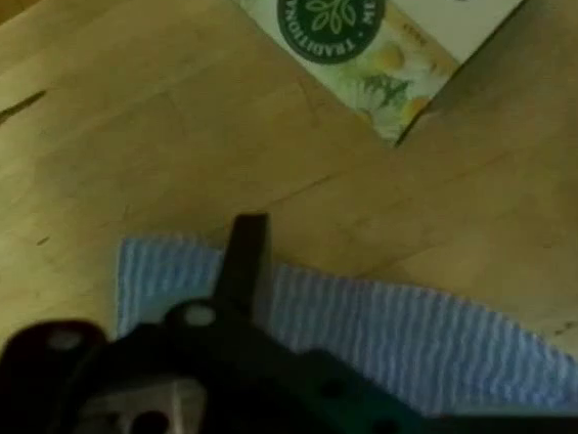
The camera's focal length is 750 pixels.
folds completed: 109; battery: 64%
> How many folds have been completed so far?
109 folds
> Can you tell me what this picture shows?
A dark gripper is held over a wooden surface with a blue striped cloth on it and part of a box with flowers printed on it.
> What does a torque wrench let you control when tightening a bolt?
How much torque is applied
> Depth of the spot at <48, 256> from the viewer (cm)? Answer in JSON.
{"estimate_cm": 39.2}
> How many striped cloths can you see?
There is one striped cloth.
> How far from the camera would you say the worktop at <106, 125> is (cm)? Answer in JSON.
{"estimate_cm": 36.7}
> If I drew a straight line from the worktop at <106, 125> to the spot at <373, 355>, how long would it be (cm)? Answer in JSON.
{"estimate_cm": 16.7}
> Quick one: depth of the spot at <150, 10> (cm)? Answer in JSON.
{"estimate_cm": 34.7}
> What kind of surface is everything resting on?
A light wooden surface
